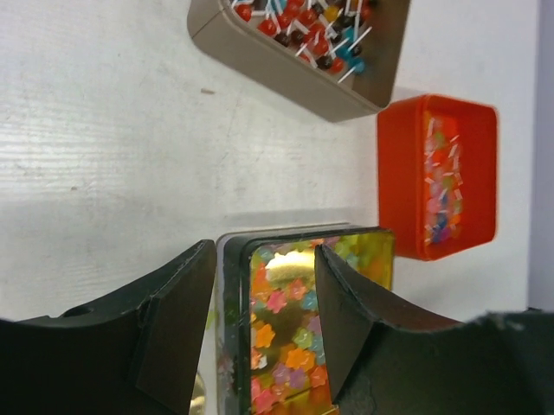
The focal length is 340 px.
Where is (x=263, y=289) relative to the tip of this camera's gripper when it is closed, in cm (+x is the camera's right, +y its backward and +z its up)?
(-0.5, -15.6, -5.3)

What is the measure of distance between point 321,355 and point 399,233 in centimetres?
16.1

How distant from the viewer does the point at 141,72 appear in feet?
0.799

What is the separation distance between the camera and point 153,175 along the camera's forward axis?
0.253 meters

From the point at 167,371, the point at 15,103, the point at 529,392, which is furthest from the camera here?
the point at 15,103

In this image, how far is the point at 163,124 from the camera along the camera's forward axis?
0.837 ft

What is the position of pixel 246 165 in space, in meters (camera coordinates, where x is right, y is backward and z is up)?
(-0.025, -0.300, 0.040)

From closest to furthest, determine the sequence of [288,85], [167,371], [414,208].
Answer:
[167,371]
[288,85]
[414,208]

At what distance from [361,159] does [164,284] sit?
0.330m

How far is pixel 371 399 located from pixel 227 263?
0.686ft

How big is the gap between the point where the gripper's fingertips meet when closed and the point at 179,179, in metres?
0.142

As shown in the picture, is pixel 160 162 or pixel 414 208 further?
pixel 414 208

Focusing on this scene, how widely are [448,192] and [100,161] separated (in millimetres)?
451

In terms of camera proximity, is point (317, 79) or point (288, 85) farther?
point (288, 85)

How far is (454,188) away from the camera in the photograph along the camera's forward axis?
0.498 m

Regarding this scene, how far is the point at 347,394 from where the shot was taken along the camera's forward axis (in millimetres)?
82

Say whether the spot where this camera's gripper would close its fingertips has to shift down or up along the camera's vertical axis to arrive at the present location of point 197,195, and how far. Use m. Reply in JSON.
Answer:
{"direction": "up", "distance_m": 0.030}

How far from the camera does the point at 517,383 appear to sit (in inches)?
1.18

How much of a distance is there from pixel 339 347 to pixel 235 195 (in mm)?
217

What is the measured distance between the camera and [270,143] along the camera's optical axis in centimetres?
31.4

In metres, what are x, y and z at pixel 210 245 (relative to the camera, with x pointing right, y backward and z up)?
(-0.027, -0.144, -0.015)

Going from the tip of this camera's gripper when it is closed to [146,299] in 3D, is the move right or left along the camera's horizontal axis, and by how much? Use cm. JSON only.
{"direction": "left", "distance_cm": 2.6}

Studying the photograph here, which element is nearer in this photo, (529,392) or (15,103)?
(529,392)

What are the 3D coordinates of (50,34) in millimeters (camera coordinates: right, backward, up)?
(-141, -211, 111)

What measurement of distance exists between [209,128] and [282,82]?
7.5 cm

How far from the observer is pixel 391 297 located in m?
0.087

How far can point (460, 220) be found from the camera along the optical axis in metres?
0.509
